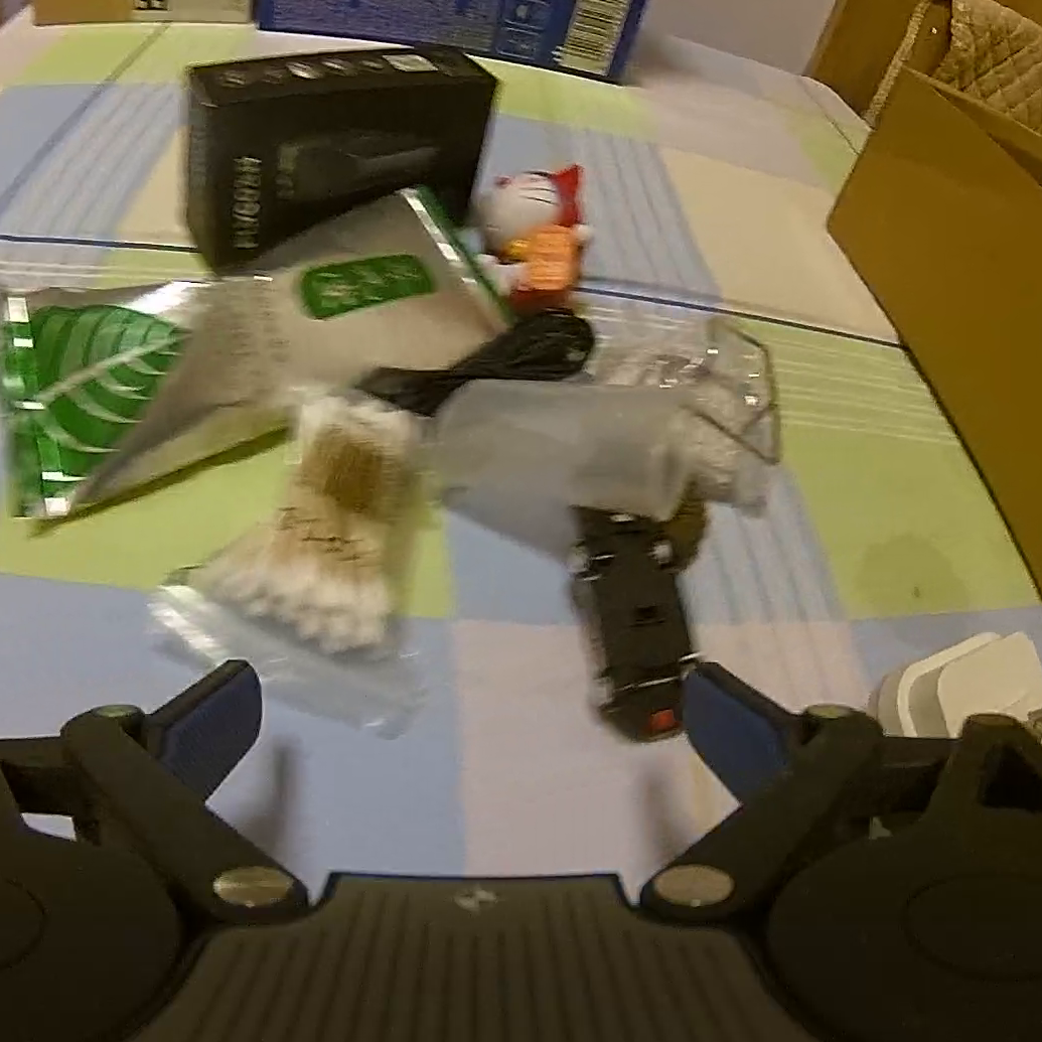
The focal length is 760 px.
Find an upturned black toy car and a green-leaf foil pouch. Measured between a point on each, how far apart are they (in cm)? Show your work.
Upturned black toy car: pixel (632, 626), depth ≈ 21.0 cm
Green-leaf foil pouch: pixel (174, 364), depth ≈ 21.9 cm
Offset in the image plane ≈ 15.9 cm
Depth offset = 21.9 − 21.0 = 0.9 cm
Straight-line distance = √(offset in the image plane² + depth offset²) = √(15.9² + 0.9²) = 15.9 cm
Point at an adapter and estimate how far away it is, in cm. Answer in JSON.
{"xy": [969, 686], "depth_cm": 17.5}
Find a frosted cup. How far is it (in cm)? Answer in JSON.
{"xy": [556, 446], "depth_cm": 22.8}
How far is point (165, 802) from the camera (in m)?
0.07
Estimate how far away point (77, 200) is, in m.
0.31
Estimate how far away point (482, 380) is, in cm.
24.9
